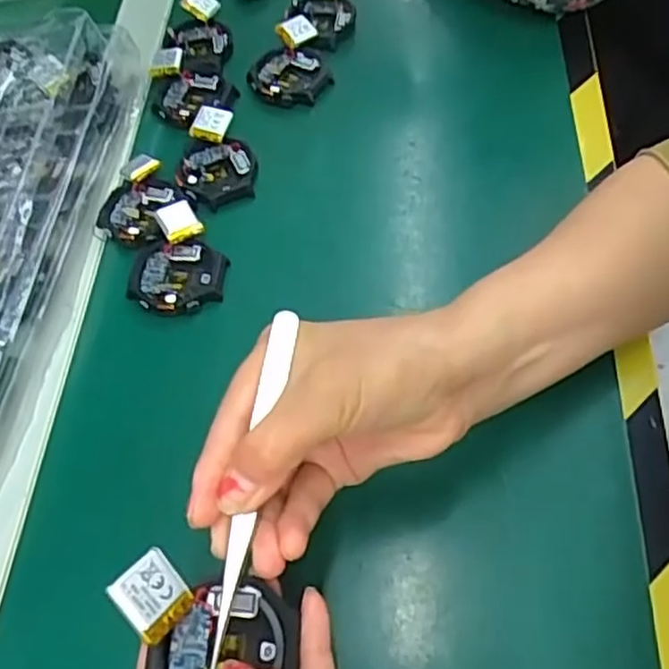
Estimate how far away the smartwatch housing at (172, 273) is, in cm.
40.1
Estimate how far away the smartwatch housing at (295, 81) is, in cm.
47.6
